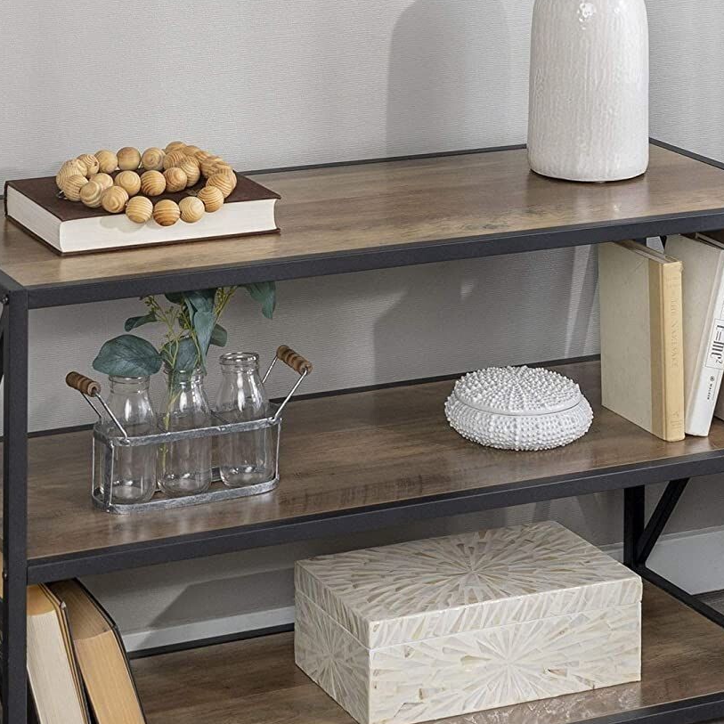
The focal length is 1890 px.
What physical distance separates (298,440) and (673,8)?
34.0 inches

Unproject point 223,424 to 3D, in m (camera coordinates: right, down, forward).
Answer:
(-0.16, 0.07, 2.23)

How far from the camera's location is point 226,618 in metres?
2.68

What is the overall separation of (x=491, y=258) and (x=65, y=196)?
77 centimetres

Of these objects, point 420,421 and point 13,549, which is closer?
point 13,549

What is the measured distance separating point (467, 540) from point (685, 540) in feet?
1.63

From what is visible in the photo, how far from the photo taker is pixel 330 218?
226 centimetres

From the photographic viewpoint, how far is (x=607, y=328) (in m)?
2.56

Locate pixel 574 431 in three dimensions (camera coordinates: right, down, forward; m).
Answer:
(0.27, 0.09, 2.42)

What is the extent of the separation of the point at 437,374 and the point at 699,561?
0.57 metres

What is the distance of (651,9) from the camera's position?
8.91 ft

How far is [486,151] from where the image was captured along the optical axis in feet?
8.65

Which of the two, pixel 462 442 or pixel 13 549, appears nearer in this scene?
pixel 13 549

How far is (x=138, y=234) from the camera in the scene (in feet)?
6.90

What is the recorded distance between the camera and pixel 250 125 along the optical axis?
2.52m

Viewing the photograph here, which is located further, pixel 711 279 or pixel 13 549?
pixel 711 279

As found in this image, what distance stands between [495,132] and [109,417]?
0.77m

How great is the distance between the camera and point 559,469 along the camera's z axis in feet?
7.70

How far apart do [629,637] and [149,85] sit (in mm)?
963

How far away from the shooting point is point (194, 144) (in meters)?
2.51

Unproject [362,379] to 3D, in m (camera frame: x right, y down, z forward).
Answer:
(0.00, 0.03, 2.68)
